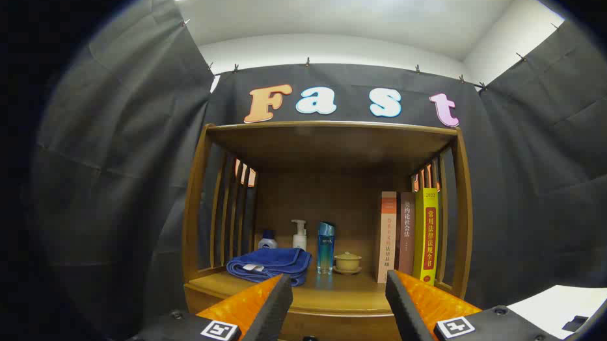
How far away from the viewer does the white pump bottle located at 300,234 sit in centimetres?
Roughly 67.0 cm.
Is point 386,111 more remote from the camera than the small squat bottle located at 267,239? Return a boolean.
True
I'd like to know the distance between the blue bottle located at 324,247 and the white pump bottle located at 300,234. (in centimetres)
It comes to 9.9 cm.
